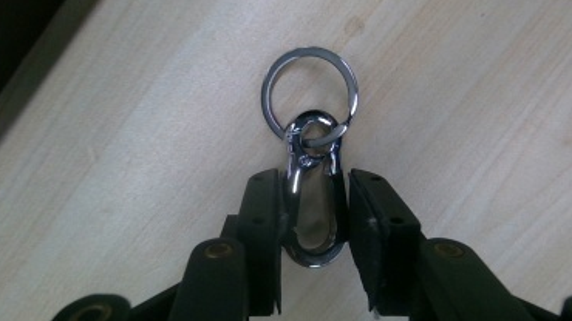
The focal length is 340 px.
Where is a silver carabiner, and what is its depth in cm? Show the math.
Pixel: (313, 252)
Edge pixels: (285, 189), (343, 189)
Span in the image = 343 - 285 = 58 px
Physical span: about 1.6 cm
Depth = focal length * physical span / span in the image = 340 * 1.6 / 58 = 9.4 cm
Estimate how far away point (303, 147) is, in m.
0.090
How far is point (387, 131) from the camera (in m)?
0.112
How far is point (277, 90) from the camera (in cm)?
10.8
